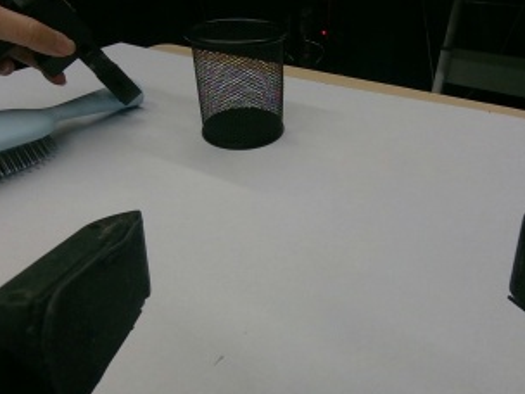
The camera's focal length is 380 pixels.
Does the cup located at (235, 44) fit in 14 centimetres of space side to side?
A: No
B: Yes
B
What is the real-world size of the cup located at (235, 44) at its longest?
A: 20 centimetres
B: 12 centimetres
B
